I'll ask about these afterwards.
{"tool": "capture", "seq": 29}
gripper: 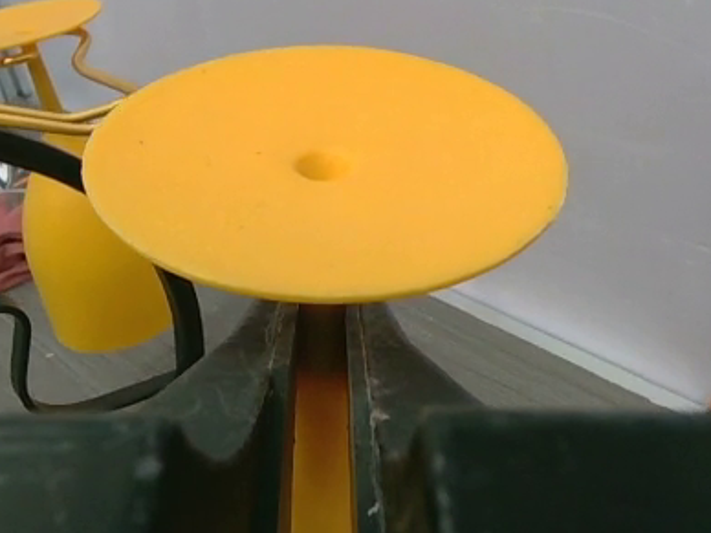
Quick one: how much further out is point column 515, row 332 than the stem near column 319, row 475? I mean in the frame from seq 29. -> 0.394m
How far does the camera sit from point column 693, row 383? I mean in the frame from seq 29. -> 0.445m
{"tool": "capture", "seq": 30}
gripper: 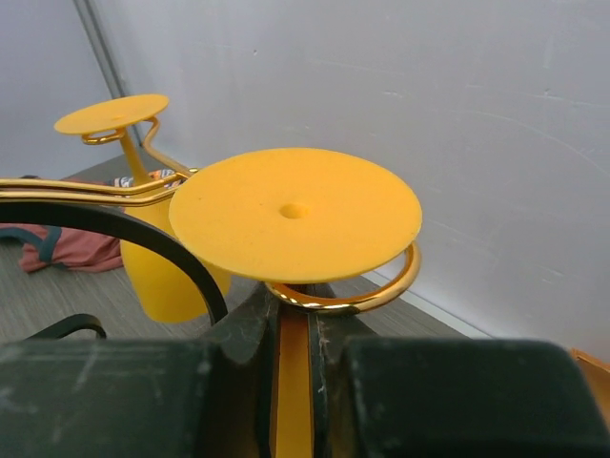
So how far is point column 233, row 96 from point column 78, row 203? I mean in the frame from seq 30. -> 0.415m
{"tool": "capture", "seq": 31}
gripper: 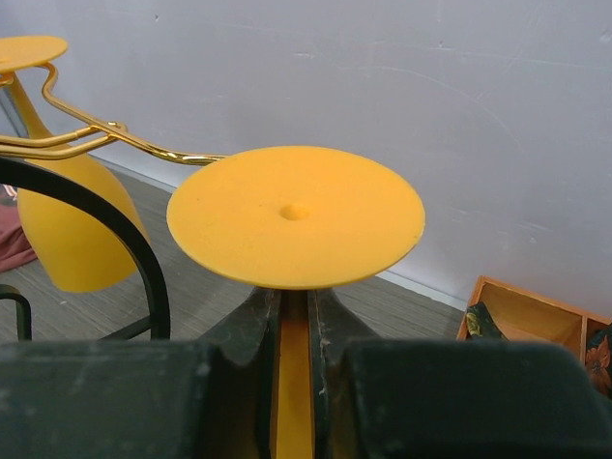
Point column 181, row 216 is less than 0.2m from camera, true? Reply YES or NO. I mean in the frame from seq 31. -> YES
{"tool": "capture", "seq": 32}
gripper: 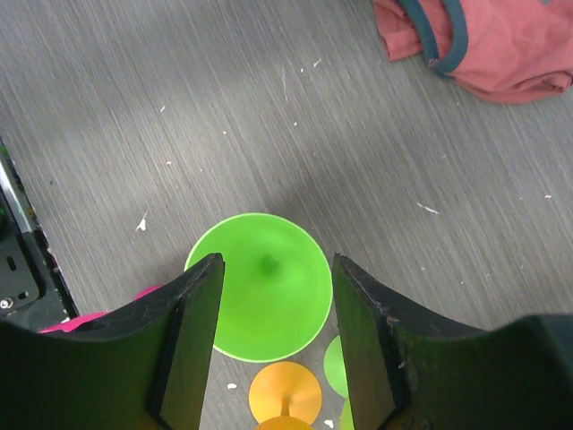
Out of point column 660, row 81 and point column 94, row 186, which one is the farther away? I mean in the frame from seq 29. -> point column 660, row 81
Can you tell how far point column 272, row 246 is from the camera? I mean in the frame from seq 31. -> 0.096m
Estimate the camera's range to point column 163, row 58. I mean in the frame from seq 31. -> 0.457m
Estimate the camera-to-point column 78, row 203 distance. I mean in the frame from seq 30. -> 0.152m
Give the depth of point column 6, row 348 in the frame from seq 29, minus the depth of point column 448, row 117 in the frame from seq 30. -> 0.211m
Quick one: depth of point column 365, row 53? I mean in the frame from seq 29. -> 0.134m
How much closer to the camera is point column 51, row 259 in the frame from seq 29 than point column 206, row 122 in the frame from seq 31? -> 0.130m
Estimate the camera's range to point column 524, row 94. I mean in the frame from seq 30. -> 0.263m
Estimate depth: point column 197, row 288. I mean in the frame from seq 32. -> 0.104m
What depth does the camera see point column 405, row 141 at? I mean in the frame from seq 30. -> 0.356m
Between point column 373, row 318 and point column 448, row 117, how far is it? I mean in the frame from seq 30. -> 0.218m
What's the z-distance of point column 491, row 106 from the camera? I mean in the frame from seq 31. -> 0.293m
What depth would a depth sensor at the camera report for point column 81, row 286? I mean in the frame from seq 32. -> 0.365m
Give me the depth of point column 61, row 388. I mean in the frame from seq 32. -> 0.046m
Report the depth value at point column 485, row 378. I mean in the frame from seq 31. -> 0.033m
